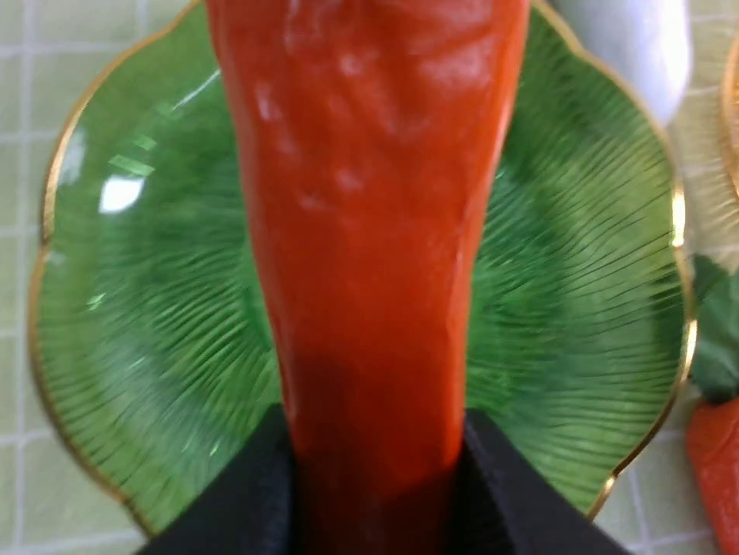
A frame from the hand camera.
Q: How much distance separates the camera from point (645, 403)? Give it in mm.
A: 264 millimetres
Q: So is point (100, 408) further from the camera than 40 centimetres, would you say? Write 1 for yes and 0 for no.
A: 0
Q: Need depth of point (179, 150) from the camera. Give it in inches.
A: 11 inches
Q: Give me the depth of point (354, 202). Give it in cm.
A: 8 centimetres
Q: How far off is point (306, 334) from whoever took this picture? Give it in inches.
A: 3 inches
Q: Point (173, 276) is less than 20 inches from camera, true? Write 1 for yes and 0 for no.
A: 1
